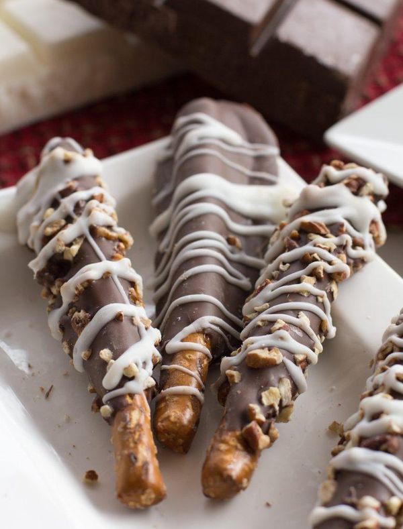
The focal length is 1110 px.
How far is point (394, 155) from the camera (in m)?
0.395
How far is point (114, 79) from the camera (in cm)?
47.1
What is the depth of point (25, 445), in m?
0.313
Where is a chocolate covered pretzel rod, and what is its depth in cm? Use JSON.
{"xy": [95, 304], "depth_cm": 32.2}
